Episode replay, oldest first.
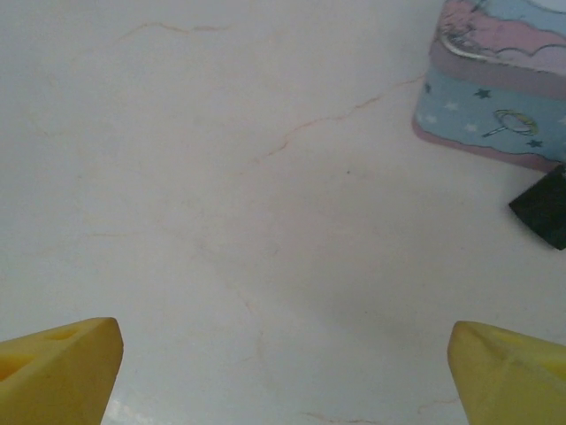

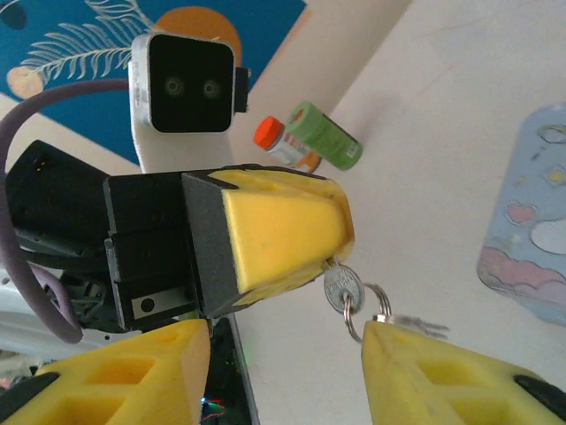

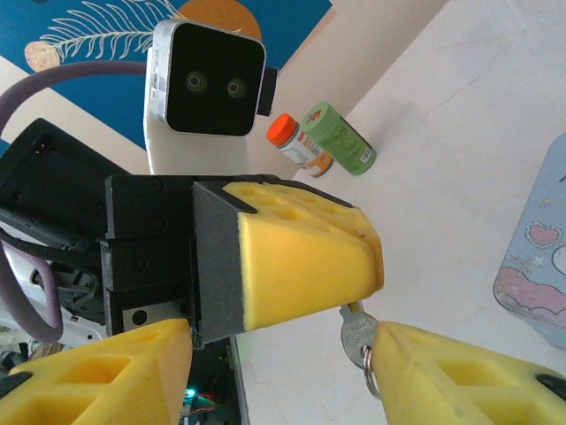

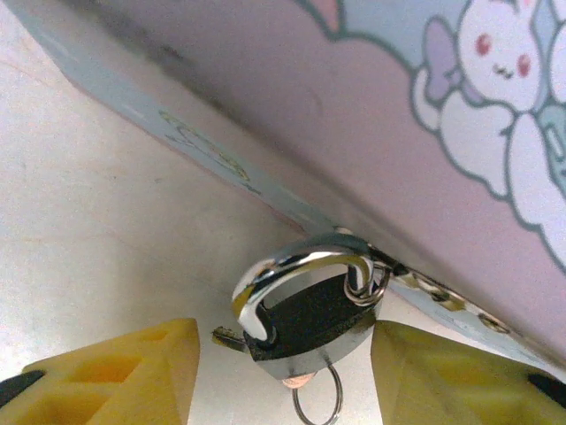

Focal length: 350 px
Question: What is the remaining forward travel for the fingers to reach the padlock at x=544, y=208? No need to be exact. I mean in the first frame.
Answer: 8 cm

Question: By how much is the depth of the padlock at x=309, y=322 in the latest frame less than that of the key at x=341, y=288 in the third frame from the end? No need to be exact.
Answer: 4 cm

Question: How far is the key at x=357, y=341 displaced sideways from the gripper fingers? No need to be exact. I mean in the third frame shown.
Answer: 2 cm right

